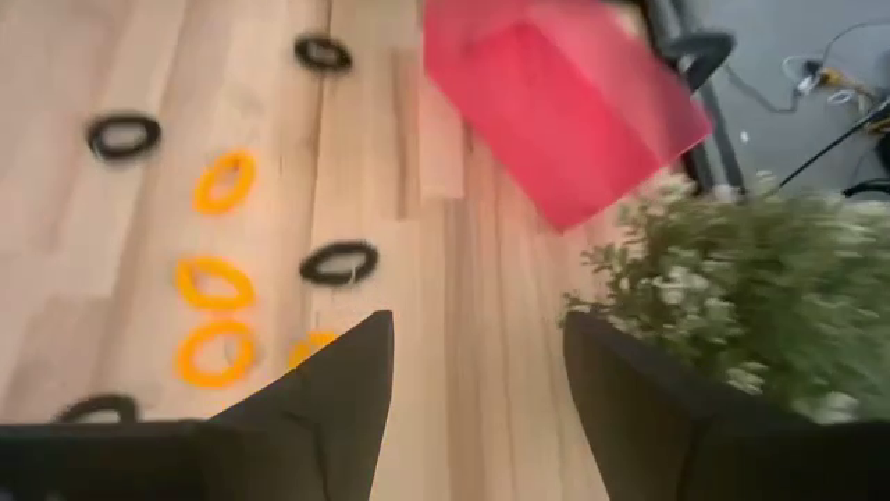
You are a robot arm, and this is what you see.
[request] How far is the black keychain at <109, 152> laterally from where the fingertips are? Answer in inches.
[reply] left 11.1 inches
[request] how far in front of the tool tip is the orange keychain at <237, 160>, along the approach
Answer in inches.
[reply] 11.7 inches
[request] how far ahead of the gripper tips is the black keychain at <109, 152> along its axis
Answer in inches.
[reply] 10.9 inches
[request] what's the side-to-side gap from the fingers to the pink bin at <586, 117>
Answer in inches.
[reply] right 5.9 inches
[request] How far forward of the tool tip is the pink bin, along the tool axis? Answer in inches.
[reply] 16.6 inches
